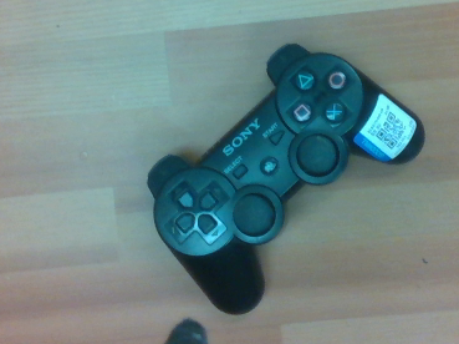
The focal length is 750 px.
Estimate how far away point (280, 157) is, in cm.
39.0
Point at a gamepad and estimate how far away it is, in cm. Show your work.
Position in the image: (219, 207)
Opposite edges: (179, 260), (370, 80)
Apparent span = sqrt((370 - 179)**2 + (260 - 80)**2) = 262 px
Physical span ~ 13.7 cm
Distance from the camera = focal length * physical span / apparent span = 750 * 13.7 / 262 = 39.2 cm
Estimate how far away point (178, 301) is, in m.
0.430
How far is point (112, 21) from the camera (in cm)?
43.4
